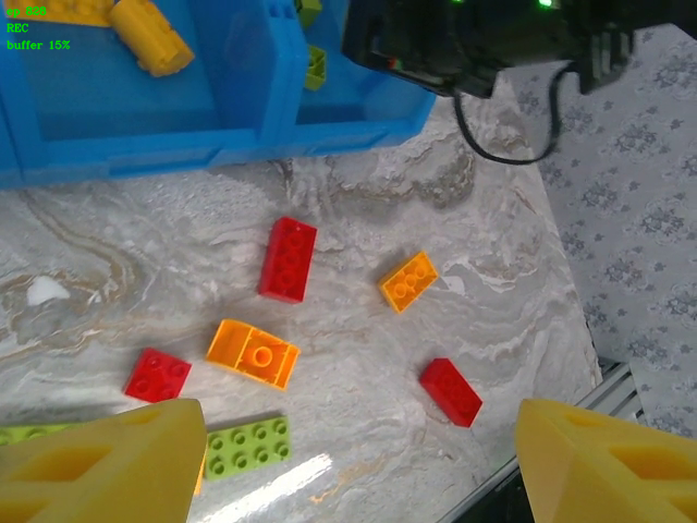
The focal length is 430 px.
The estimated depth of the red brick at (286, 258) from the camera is 339 mm.
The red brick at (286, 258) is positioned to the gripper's left.
